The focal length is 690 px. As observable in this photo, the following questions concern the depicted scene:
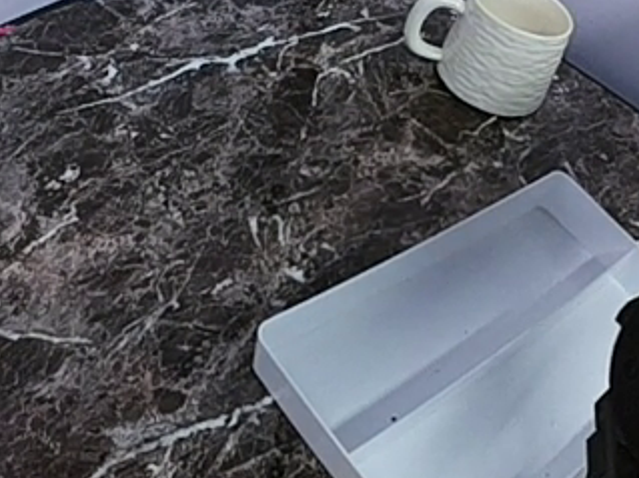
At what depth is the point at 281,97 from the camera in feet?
1.713

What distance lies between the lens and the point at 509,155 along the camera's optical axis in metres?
0.531

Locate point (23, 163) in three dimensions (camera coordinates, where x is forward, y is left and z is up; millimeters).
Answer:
(435, 201, 48)

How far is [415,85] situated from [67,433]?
1.276ft

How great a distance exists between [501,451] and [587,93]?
1.286ft

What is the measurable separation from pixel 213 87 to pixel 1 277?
0.729ft

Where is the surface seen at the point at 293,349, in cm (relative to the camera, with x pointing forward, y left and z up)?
(38.6, 1.5, -6.2)

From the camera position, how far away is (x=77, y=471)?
0.322m

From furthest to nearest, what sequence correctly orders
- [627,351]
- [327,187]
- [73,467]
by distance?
[327,187] → [73,467] → [627,351]

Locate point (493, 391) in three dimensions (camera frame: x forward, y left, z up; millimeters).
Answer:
(391, -101, -91)

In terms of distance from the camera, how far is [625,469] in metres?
0.251

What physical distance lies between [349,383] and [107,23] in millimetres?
365

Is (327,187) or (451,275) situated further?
(327,187)

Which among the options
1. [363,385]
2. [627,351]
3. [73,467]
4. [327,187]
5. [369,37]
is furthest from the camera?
[369,37]

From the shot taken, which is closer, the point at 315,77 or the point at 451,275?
the point at 451,275

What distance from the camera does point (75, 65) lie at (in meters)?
0.502

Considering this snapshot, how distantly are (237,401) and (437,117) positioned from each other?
294mm

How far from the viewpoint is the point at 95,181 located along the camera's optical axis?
0.438 metres

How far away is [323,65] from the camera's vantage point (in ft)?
1.829

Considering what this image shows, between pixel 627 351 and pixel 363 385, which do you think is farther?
pixel 363 385

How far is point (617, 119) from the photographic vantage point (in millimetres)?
595

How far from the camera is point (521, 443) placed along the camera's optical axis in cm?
37.2

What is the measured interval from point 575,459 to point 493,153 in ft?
0.837
